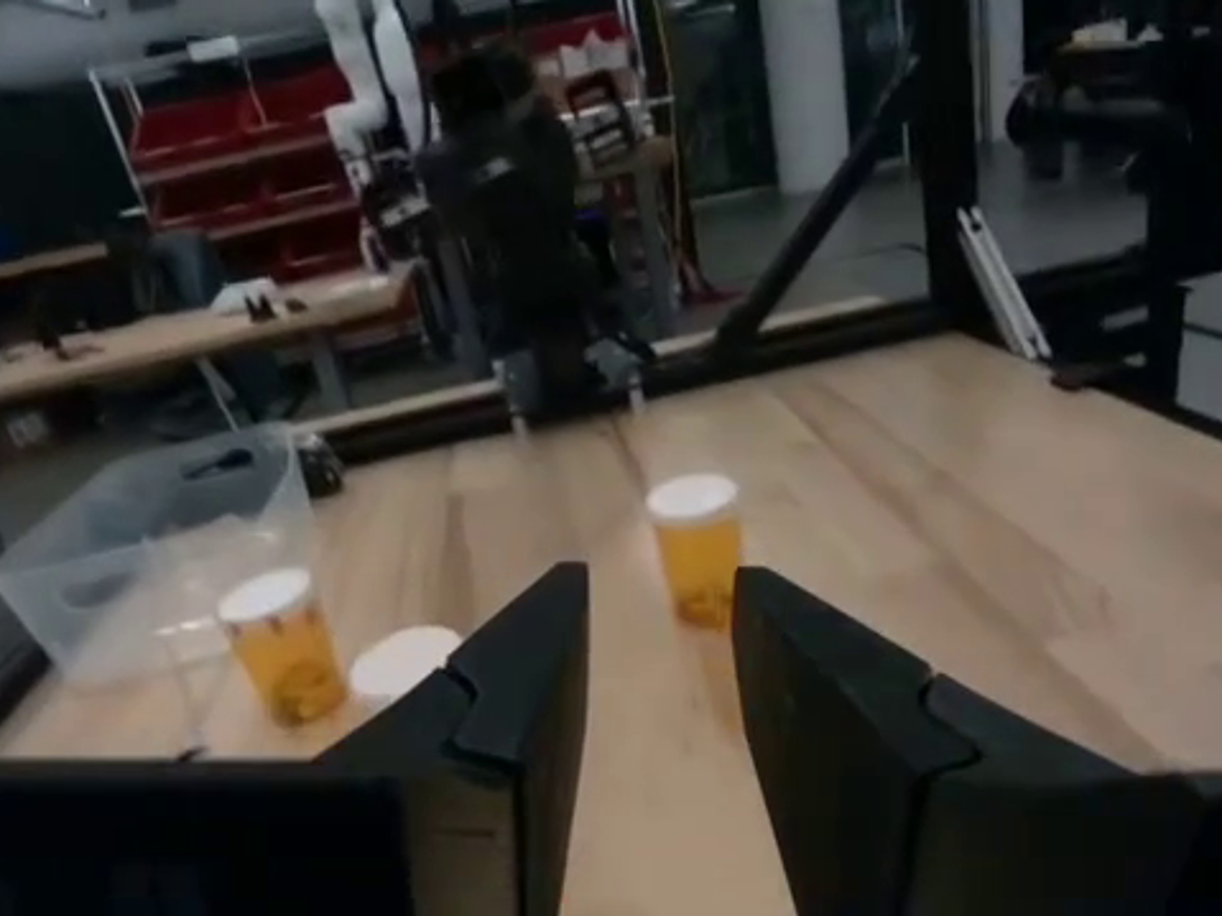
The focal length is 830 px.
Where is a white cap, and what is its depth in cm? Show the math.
Location: (692, 501)
Edge pixels: (649, 500), (736, 500)
Apparent size = 736 - 649 = 87 px
Actual size ≈ 4.4 cm
Distance from the camera = focal length * actual size / apparent size = 830 * 4.4 / 87 = 42.0 cm
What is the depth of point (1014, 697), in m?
0.33
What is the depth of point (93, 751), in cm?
41.6
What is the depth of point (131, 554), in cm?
46.2
